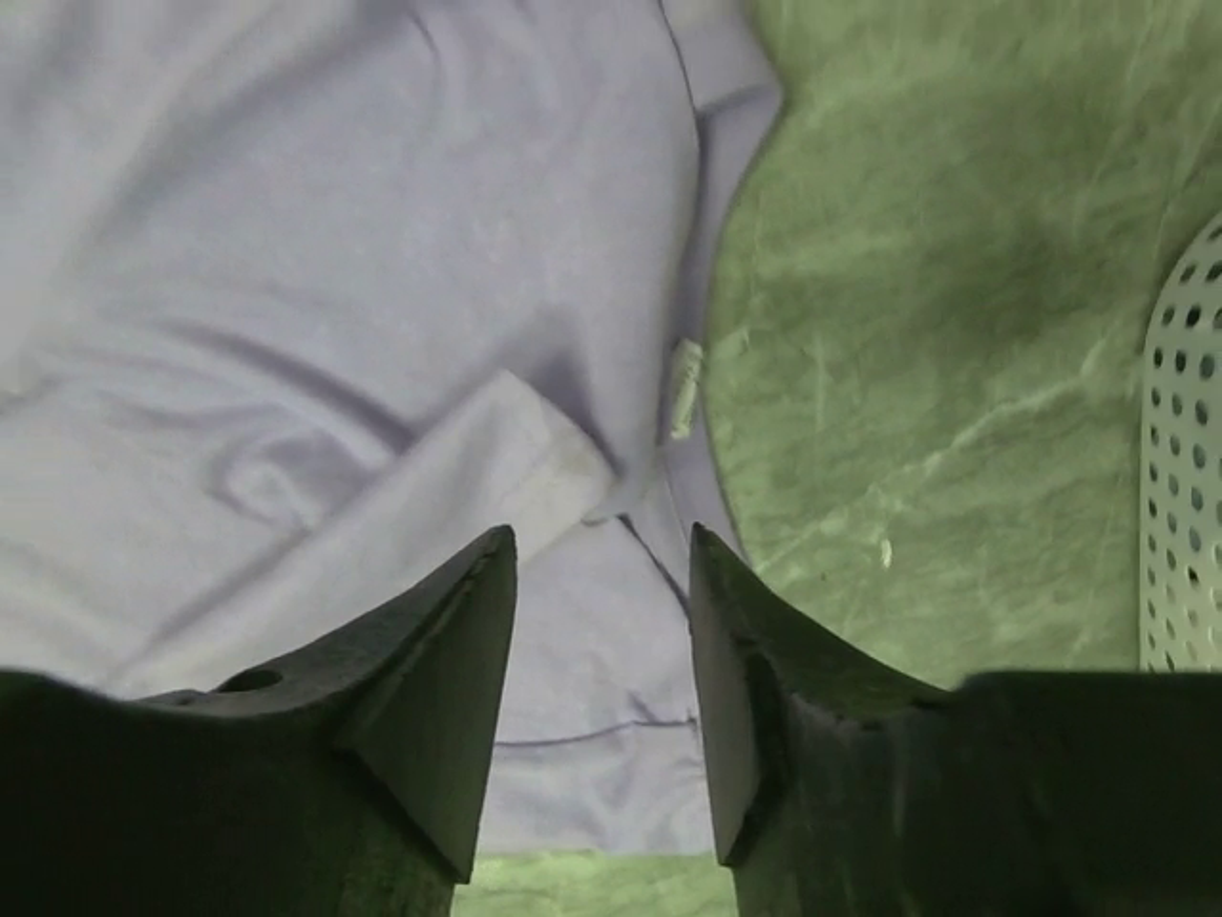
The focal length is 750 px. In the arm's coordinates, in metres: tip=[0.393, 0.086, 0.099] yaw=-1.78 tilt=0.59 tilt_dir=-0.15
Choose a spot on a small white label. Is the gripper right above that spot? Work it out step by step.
Small white label: at (686, 388)
Where the gripper would land: (623, 439)
Offset right in the picture: about 0.019 m
Offset up in the picture: about 0.015 m
Picture right, in the arm's axes = (cos(yaw), sin(yaw)) = (cos(-1.78), sin(-1.78)) = (-0.208, -0.978)
Picture up, in the arm's axes = (-sin(yaw), cos(yaw)) = (0.978, -0.208)
Move = offset right * picture right + offset up * picture up = 0.019 * (-0.208, -0.978) + 0.015 * (0.978, -0.208) = (0.011, -0.022) m
New position = tip + move = (0.393, 0.086) + (0.011, -0.022) = (0.404, 0.064) m
Length of the move = sqrt(0.011^2 + (-0.022)^2) = 0.025 m
Lined up (within 0.02 m)? 0.025 >= 0.02, so no
